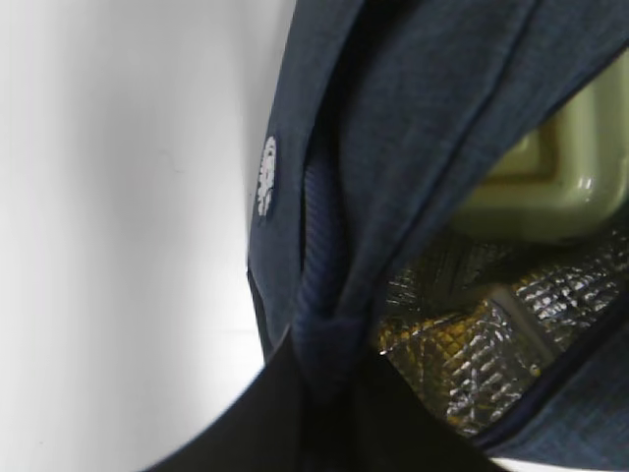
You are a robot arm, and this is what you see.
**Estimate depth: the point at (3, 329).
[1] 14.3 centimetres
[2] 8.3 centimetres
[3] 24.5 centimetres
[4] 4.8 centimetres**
3

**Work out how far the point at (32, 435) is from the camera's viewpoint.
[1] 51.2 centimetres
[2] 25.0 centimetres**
2

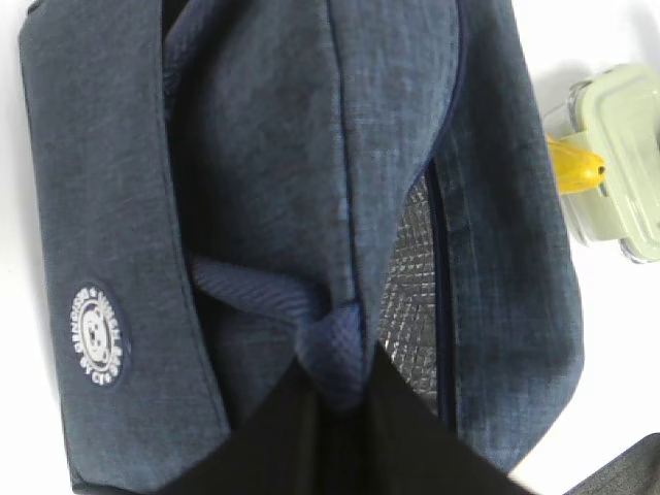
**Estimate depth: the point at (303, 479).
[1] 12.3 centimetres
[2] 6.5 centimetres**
2

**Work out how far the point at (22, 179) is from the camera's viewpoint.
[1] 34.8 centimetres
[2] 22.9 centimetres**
2

